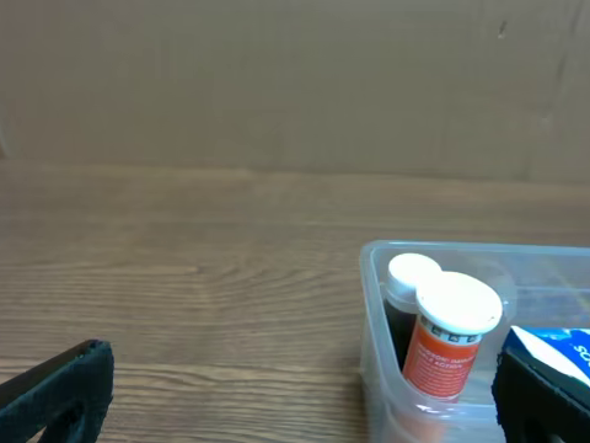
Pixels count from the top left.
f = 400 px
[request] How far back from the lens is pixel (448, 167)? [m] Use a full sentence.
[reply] Pixel (448, 167) sits 0.620 meters from the camera.
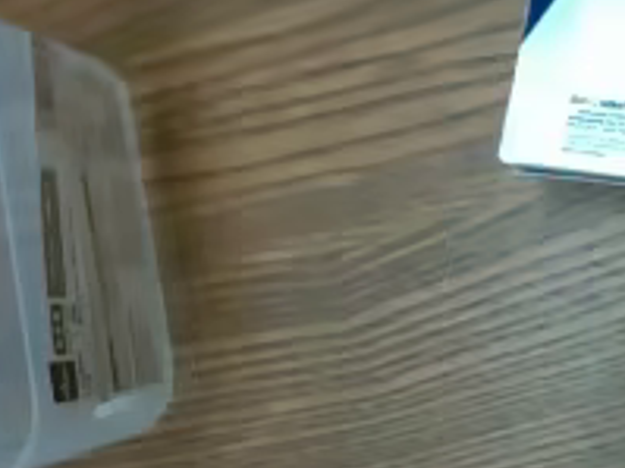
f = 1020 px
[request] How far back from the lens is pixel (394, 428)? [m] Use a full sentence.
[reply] Pixel (394, 428) sits 0.290 meters from the camera.
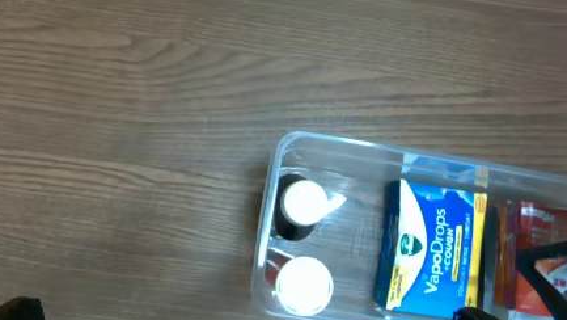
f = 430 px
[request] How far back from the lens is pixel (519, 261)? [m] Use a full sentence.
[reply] Pixel (519, 261) sits 0.342 meters from the camera.
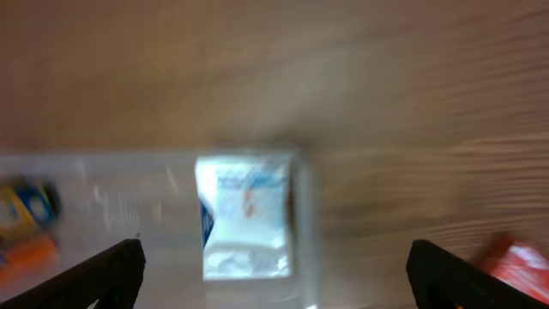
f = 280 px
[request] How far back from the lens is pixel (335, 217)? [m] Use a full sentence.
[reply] Pixel (335, 217) sits 0.288 meters from the camera.
